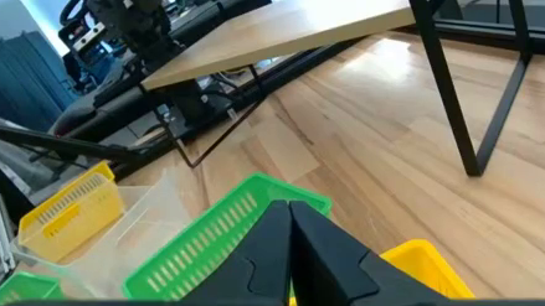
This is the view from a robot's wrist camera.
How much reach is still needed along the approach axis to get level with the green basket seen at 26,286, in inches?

Approximately 10.3 in

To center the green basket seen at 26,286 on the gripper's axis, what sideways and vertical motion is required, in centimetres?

Left: 26.2 cm / down: 24.5 cm

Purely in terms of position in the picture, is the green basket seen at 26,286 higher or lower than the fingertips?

Lower

